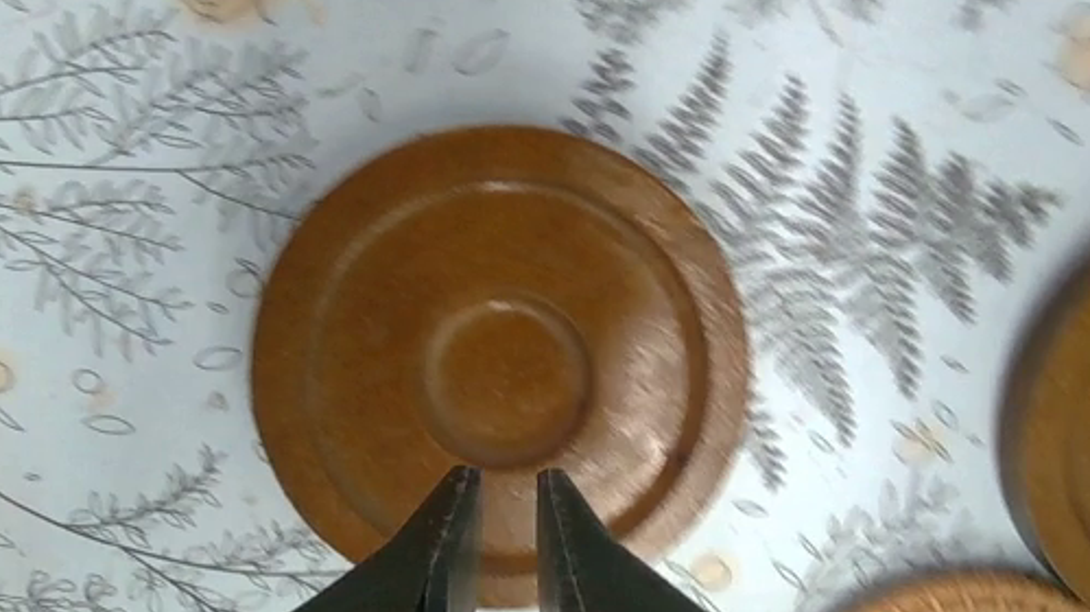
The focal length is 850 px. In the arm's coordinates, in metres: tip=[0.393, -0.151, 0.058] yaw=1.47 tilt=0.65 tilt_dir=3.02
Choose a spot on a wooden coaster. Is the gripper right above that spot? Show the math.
Wooden coaster: pixel (503, 302)
Going straight down, the gripper lands at: (504, 419)
Gap right in the picture ≈ -0.001 m
Gap up in the picture ≈ 0.026 m
Picture right, in the arm's axes = (cos(yaw), sin(yaw)) = (cos(1.47), sin(1.47)) = (0.101, 0.995)
Picture up, in the arm's axes = (-sin(yaw), cos(yaw)) = (-0.995, 0.101)
Move = gap right × picture right + gap up × picture up = -0.001 × (0.101, 0.995) + 0.026 × (-0.995, 0.101) = (-0.026, 0.002) m
Goal = tip + move = (0.393, -0.151) + (-0.026, 0.002) = (0.367, -0.149) m
Length of the move = √((-0.026)² + 0.002²) = 0.026 m
Lined up (within 0.02 m)? 0.026 ≥ 0.02, so no
